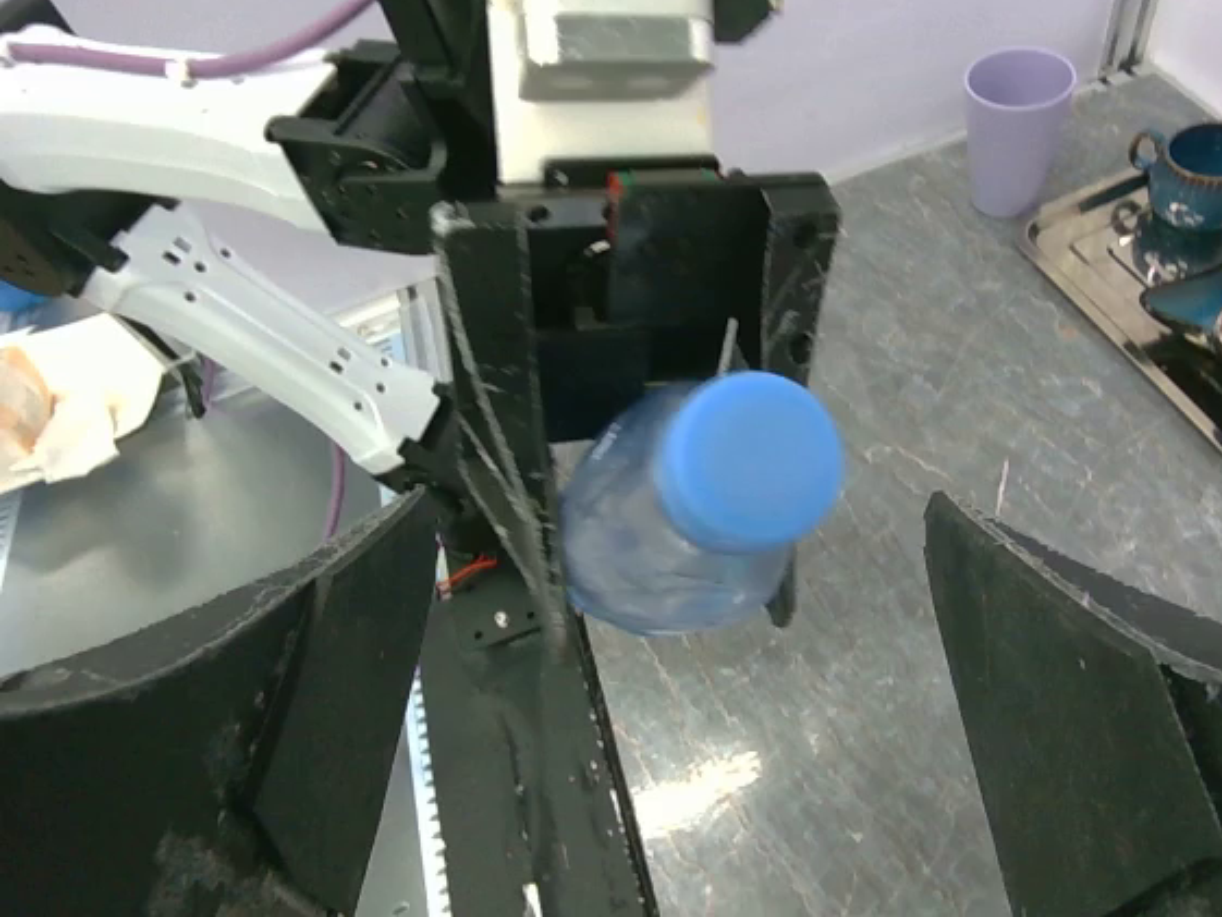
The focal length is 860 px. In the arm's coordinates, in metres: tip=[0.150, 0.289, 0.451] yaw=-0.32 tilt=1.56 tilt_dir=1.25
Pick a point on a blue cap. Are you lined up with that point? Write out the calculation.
Blue cap: at (748, 471)
Spot straight below the gripper: (682, 514)
Error right in the image ≈ 0.012 m
Error up in the image ≈ 0.006 m
Image right, in the arm's axes = (cos(yaw), sin(yaw)) = (cos(-0.32), sin(-0.32)) = (0.949, -0.315)
Image up, in the arm's axes = (-sin(yaw), cos(yaw)) = (0.315, 0.949)
Move = error right · image right + error up · image up = 0.012 · (0.949, -0.315) + 0.006 · (0.315, 0.949) = (0.013, 0.002) m
Goal = tip + move = (0.150, 0.289) + (0.013, 0.002) = (0.163, 0.291) m
Distance to move = √(0.013² + 0.002²) = 0.013 m
Lined up (within 0.02 m)? 0.013 < 0.02, so yes
